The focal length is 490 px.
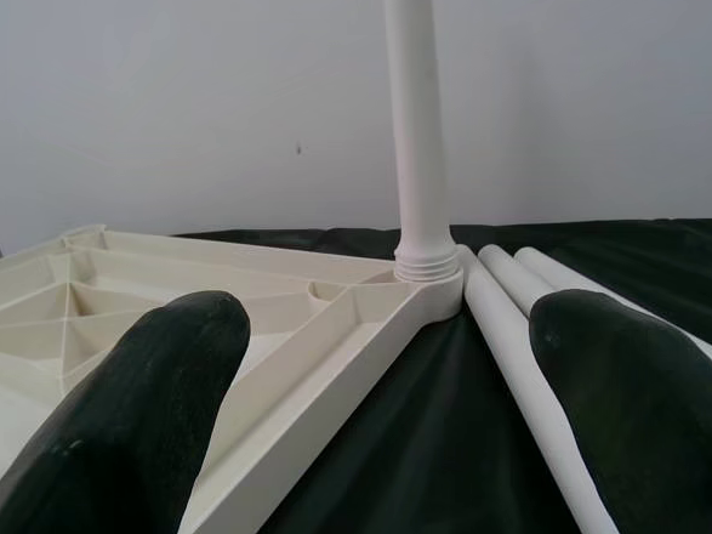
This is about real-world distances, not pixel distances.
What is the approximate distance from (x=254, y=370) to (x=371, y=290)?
0.118 meters

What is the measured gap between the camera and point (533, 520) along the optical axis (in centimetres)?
20.2

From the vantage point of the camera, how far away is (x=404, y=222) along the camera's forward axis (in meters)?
0.362

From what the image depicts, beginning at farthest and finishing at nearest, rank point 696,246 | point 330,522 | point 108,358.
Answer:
point 696,246 → point 330,522 → point 108,358

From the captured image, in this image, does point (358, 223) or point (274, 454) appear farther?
point (358, 223)

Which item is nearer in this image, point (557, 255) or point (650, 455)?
point (650, 455)

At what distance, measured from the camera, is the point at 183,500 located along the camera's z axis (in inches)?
2.83

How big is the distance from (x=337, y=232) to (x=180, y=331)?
1.678ft

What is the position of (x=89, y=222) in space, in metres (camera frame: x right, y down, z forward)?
(-0.375, -0.062, 0.684)

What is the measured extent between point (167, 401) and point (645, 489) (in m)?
0.067

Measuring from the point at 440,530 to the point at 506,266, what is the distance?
22.6cm

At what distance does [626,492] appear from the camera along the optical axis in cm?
7.4

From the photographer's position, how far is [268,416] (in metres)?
0.278

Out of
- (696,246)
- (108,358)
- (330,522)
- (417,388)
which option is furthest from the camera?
(696,246)

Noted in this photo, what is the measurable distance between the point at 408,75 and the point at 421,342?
0.178 meters

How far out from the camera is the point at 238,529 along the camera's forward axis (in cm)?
20.2

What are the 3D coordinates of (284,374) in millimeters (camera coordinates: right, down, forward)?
(-43, 65, 297)

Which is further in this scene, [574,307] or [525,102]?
[525,102]

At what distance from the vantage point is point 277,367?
29.3 cm

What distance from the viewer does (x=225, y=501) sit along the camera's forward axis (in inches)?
7.79

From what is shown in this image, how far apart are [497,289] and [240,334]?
28.1cm

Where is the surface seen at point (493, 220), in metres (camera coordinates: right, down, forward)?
(0.149, -0.051, 0.538)

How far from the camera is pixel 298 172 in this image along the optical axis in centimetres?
57.3
